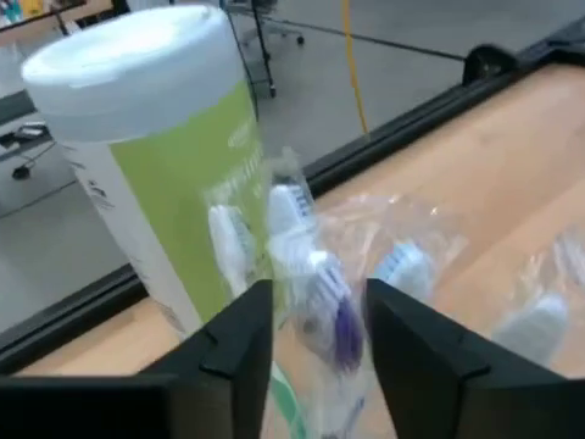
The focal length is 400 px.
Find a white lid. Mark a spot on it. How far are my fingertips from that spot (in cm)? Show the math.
Where the fingertips would meet: at (316, 292), depth ~ 11.0 cm
White lid: at (152, 60), depth ~ 16.5 cm
Forward = object depth - fingertip depth = 16.5 - 11.0 = 5.5 cm
Right of the fingertips ~ -6.3 cm
Down from the fingertips ~ -8.7 cm
Straight-line distance = sqrt(forward**2 + right**2 + down**2) = sqrt(5.5**2 + (-6.3)**2 + (-8.7)**2) = 12.1 cm
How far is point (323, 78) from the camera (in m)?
2.83
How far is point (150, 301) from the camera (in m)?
0.35
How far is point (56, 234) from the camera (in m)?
2.04
